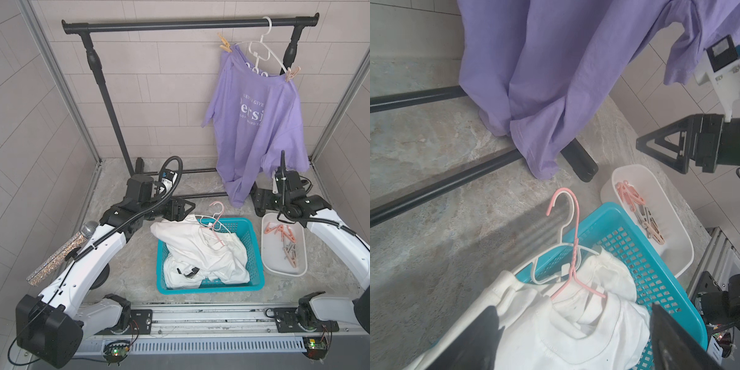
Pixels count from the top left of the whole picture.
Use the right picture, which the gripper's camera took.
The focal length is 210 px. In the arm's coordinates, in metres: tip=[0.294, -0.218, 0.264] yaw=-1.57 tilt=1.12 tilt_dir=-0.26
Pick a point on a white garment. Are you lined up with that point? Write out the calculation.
White garment: pixel (570, 323)
Where the gripper would land if lowered vertically: (511, 324)
Error right in the picture ≈ 0.074 m
Error up in the picture ≈ 0.004 m
Picture right, in the arm's axes = (cos(yaw), sin(yaw)) = (cos(-1.57), sin(-1.57)) = (0.001, -1.000)
Picture up, in the arm's axes = (-sin(yaw), cos(yaw)) = (1.000, 0.001)
Move = error right × picture right + error up × picture up = 0.074 × (0.001, -1.000) + 0.004 × (1.000, 0.001) = (0.004, -0.074) m
Goal = tip + move = (0.294, -0.218) + (0.004, -0.074) = (0.298, -0.292) m
Length of the move = √(0.004² + (-0.074)²) = 0.074 m
Lined up (within 0.02 m)? 0.074 ≥ 0.02, so no
